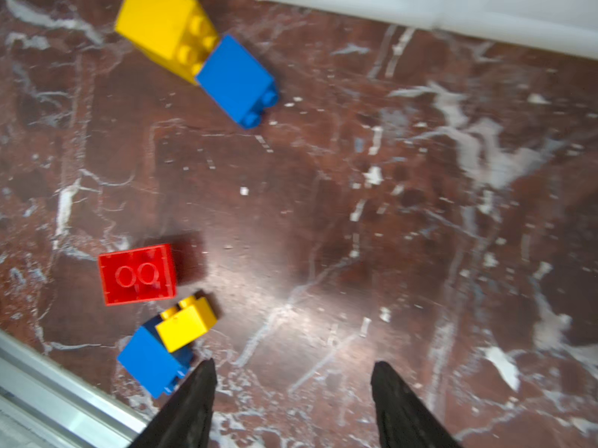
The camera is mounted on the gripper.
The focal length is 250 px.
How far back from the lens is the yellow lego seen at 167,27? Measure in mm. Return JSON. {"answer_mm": 138}
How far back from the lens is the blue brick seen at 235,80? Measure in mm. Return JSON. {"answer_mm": 150}
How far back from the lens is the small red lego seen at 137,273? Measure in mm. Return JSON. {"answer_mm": 164}
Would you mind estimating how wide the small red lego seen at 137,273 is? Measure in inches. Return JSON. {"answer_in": 1.3}
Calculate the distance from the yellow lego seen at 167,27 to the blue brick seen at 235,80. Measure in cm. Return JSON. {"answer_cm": 4.2}
